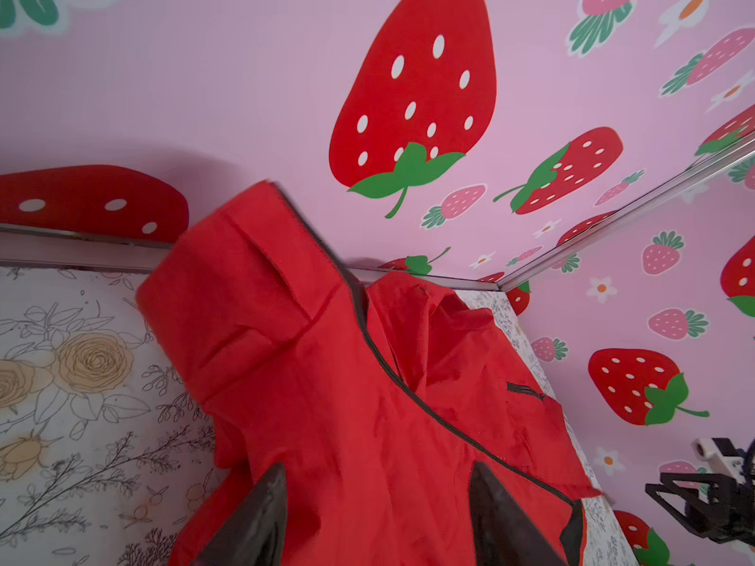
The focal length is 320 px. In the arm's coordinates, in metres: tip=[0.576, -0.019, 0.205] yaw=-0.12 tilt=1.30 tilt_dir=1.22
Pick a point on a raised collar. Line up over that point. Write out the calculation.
Raised collar: at (255, 274)
Where the gripper would land: (194, 539)
Offset right in the image ≈ -0.042 m (measured parallel to the ground, though from here the point appears right of the landing spot)
Offset up in the image ≈ 0.105 m
Image right, in the arm's axes = (cos(yaw), sin(yaw)) = (cos(-0.12), sin(-0.12)) = (0.993, -0.120)
Image up, in the arm's axes = (-sin(yaw), cos(yaw)) = (0.120, 0.993)
Move = offset right × image right + offset up × image up = -0.042 × (0.993, -0.120) + 0.105 × (0.120, 0.993) = (-0.029, 0.109) m
New position = tip + move = (0.576, -0.019) + (-0.029, 0.109) = (0.547, 0.090) m
Length of the move = √((-0.029)² + 0.109²) = 0.113 m
Already lined up (within 0.02 m)? 0.113 ≥ 0.02, so no
